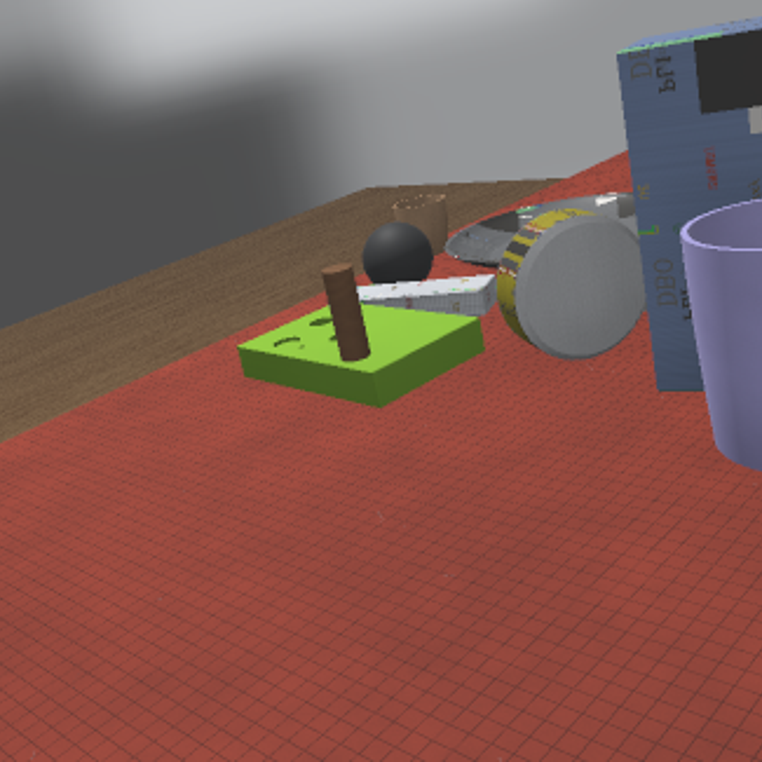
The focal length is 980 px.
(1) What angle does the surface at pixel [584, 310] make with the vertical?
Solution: 0 deg
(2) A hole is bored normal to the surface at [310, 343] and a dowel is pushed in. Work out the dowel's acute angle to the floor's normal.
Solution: 1 deg
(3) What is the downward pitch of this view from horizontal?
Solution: 20 deg
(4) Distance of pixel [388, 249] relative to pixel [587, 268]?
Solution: 23.1 centimetres
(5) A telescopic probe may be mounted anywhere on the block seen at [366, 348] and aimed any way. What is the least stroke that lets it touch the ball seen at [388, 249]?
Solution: 5.8 centimetres
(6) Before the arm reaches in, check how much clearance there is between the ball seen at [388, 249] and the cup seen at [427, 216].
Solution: 6.6 centimetres
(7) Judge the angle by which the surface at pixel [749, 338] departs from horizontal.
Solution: 87 deg
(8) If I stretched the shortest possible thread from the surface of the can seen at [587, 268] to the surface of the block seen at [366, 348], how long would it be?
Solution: 3.1 centimetres
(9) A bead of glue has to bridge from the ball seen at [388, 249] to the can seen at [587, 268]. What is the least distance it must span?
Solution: 18.3 centimetres
